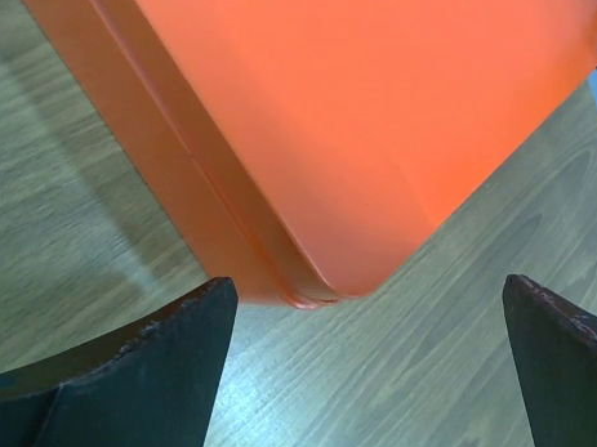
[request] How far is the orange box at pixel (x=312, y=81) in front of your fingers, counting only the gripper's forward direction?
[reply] 4.4 cm
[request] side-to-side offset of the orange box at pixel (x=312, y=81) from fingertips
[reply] 1.6 cm to the left
